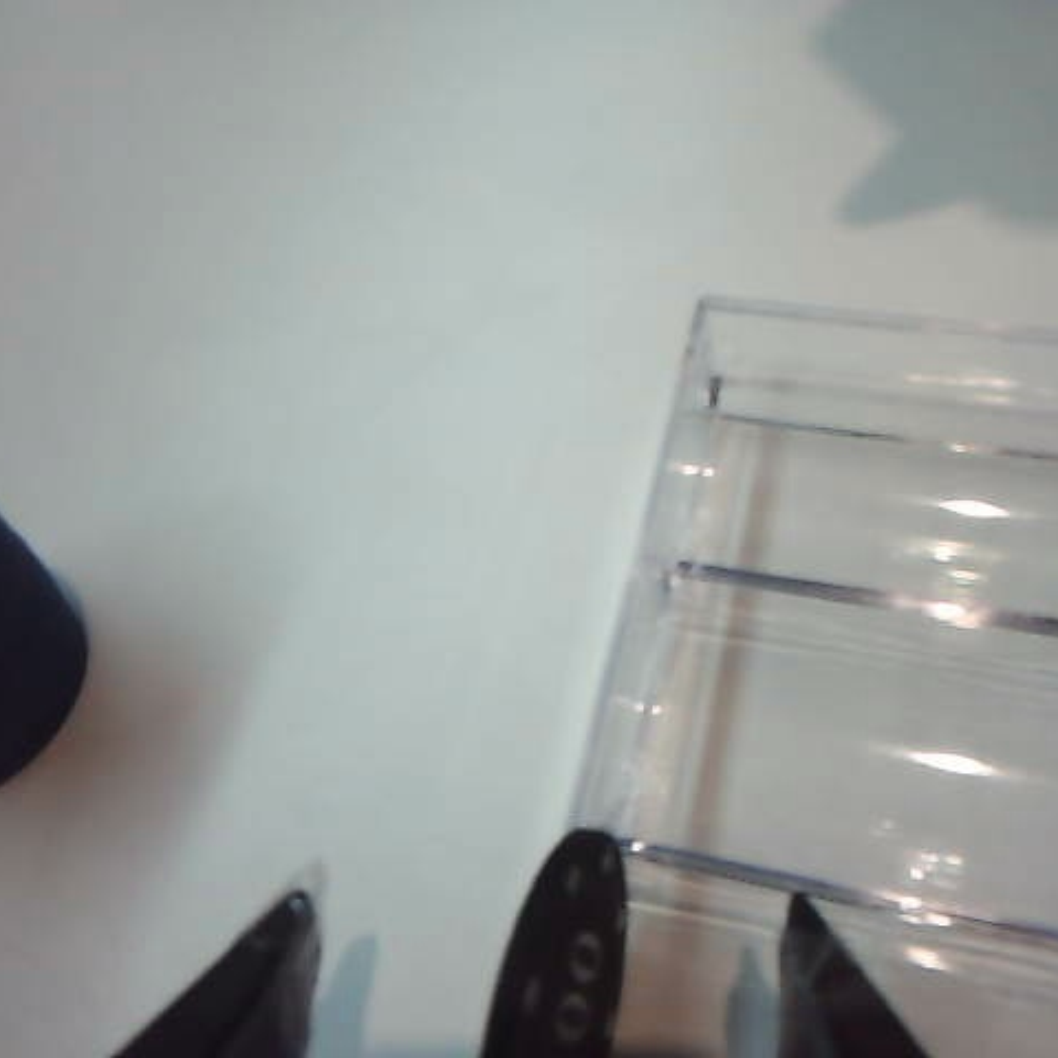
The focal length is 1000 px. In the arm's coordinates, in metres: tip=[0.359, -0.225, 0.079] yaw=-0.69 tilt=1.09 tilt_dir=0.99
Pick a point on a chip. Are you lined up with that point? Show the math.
Chip: pixel (567, 957)
Spot straight below the gripper: (555, 943)
Gap right in the image ≈ 0.000 m
Gap up in the image ≈ 0.000 m
Image right, in the arm's axes = (cos(yaw), sin(yaw)) = (cos(-0.69), sin(-0.69)) = (0.771, -0.637)
Image up, in the arm's axes = (-sin(yaw), cos(yaw)) = (0.637, 0.771)
Move = gap right × image right + gap up × image up = 0.000 × (0.771, -0.637) + 0.000 × (0.637, 0.771) = (0.000, 0.000) m
Target = tip + move = (0.359, -0.225) + (0.000, 0.000) = (0.359, -0.225) m
Distance to move = √(0.000² + 0.000²) = 0.000 m
Lined up (within 0.02 m)? 0.000 < 0.02, so yes
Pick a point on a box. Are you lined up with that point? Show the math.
Box: pixel (953, 662)
Spot straight below the gripper: (555, 943)
Gap right in the image ≈ 0.048 m
Gap up in the image ≈ 0.046 m
Image right, in the arm's axes = (cos(yaw), sin(yaw)) = (cos(-0.69), sin(-0.69)) = (0.771, -0.637)
Image up, in the arm's axes = (-sin(yaw), cos(yaw)) = (0.637, 0.771)
Move = gap right × image right + gap up × image up = 0.048 × (0.771, -0.637) + 0.046 × (0.637, 0.771) = (0.066, 0.005) m
Target = tip + move = (0.359, -0.225) + (0.066, 0.005) = (0.425, -0.220) m
Distance to move = √(0.066² + 0.005²) = 0.066 m
Lined up (within 0.02 m)? 0.066 ≥ 0.02, so no
